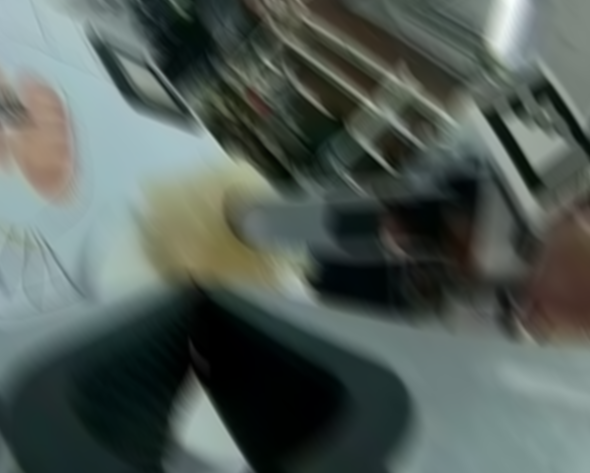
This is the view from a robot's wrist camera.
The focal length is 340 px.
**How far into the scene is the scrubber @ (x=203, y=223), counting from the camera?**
7.4 in

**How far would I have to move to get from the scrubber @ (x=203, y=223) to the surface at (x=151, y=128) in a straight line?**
7.0 in

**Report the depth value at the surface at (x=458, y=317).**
6.8 in

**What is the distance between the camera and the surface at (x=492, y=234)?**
6.0 in

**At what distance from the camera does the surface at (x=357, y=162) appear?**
155.7 in

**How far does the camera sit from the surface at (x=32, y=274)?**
4.6 in

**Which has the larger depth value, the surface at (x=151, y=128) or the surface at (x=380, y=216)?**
the surface at (x=151, y=128)

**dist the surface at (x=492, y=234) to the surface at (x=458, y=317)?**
1.8 in

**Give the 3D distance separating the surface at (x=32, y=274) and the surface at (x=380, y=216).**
6.0 in

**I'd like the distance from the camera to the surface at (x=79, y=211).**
6.3 in

